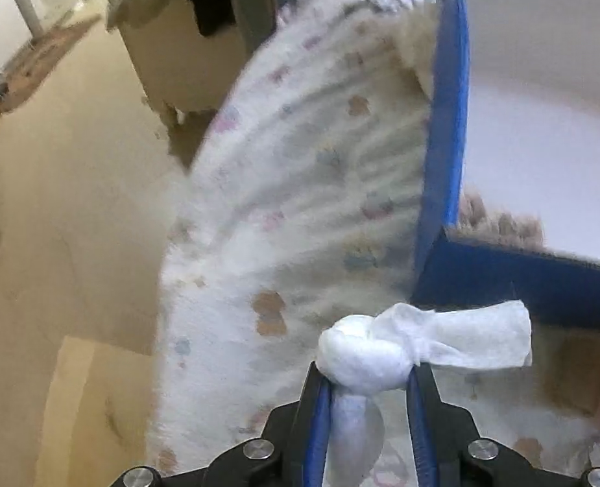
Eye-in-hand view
which one closer to camera, the surface at (101, 123) or the surface at (279, 118)?
Answer:
The surface at (279, 118).
What's the straight distance from the surface at (234, 284) over to the surface at (171, 358)?
Answer:
60 millimetres.
Give a pixel on the knotted white cloth, and its distance along the optical axis in mm. Not visible? Then just say can't see it.
Answer:
(373, 356), 104 millimetres
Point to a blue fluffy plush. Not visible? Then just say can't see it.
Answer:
can't see it
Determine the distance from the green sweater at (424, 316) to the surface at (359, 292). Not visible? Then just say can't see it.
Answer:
can't see it
